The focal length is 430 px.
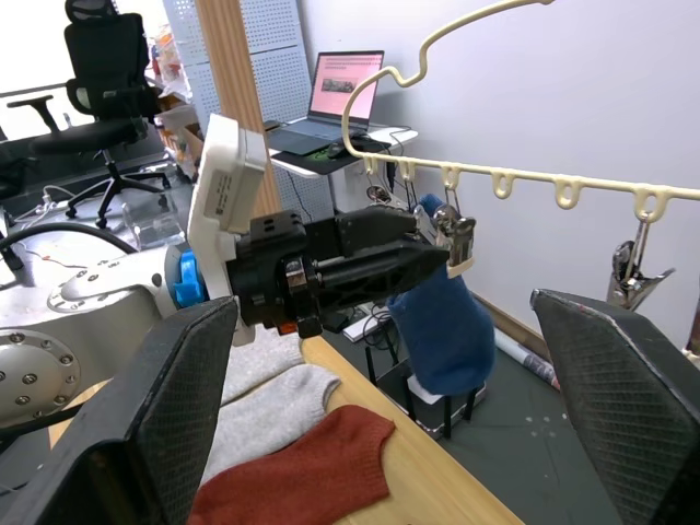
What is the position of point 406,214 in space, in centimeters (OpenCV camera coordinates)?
(2.9, -2.7, 24.4)

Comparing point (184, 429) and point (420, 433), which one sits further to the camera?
point (420, 433)

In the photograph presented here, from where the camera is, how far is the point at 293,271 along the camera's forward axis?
206 mm

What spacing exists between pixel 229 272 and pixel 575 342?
6.28 inches

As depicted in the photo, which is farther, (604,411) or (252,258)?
(252,258)

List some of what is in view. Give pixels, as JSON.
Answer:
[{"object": "blue sock", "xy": [443, 328]}]

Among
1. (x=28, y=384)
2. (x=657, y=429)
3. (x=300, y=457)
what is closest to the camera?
(x=657, y=429)

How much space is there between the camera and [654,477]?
0.07 metres

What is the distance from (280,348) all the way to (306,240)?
319 mm

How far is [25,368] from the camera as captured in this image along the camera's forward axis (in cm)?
19.3

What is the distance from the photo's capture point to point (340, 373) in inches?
18.44

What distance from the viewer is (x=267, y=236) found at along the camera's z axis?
0.689 ft

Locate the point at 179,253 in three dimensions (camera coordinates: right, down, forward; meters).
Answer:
(-0.094, -0.005, 0.230)

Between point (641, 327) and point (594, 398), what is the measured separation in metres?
0.02

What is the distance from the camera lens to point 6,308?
0.20 m

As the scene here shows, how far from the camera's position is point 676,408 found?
6.1cm

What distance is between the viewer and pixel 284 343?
51.1 centimetres
